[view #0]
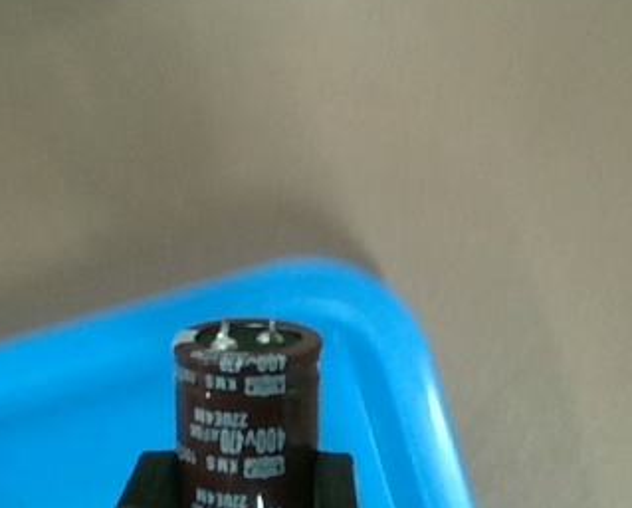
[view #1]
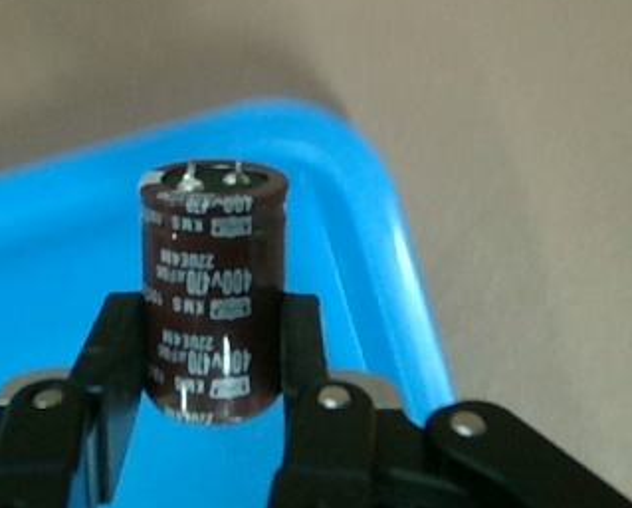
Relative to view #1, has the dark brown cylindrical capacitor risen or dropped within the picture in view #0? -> dropped
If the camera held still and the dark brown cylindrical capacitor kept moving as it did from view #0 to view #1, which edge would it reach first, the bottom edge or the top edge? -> the top edge
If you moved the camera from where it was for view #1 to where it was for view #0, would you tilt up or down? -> up
